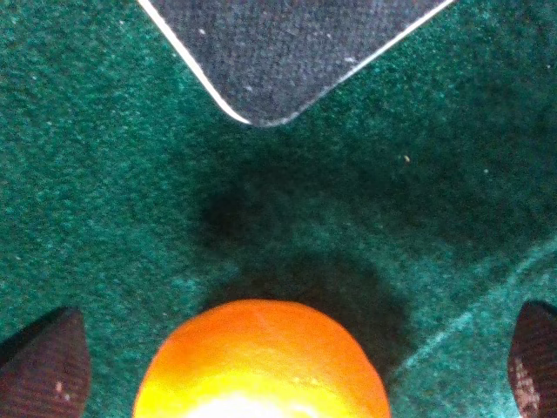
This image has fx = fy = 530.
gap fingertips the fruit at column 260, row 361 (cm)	1.5
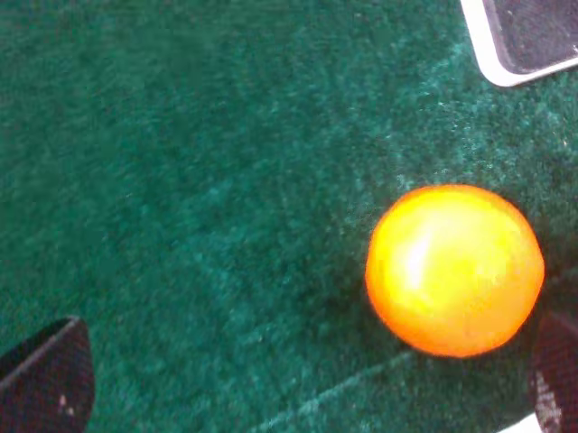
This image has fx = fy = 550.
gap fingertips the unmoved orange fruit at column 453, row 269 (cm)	11.7
